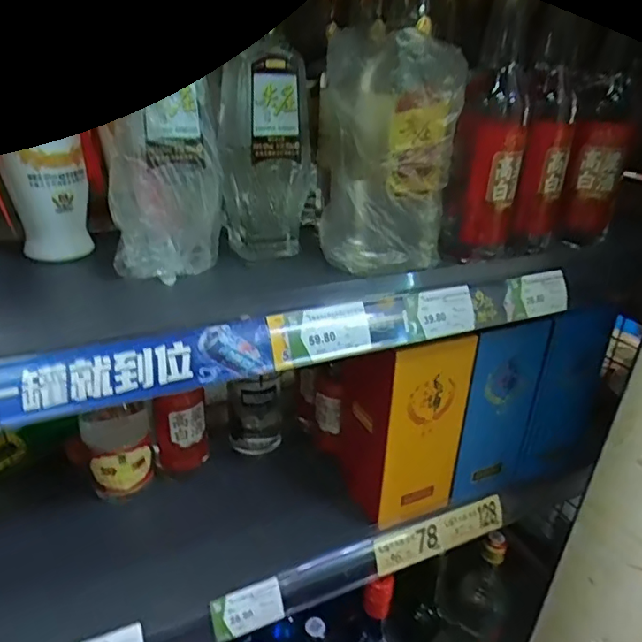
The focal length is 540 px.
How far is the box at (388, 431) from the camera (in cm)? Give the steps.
Endpoints: (398, 348), (398, 523)
True size: about 20.5 cm
Size in pixels = 523 - 348 = 175 px
Depth = focal length * true size / size in pixels = 540 * 20.5 / 175 = 63.3 cm
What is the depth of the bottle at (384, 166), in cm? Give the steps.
Endpoints: (403, 28), (375, 275)
True size: about 20.8 cm
Size in pixels = sqrt((403 - 375)^2 + (275 - 28)^2) = 249 px
Depth = focal length * true size / size in pixels = 540 * 20.8 / 249 = 45.1 cm
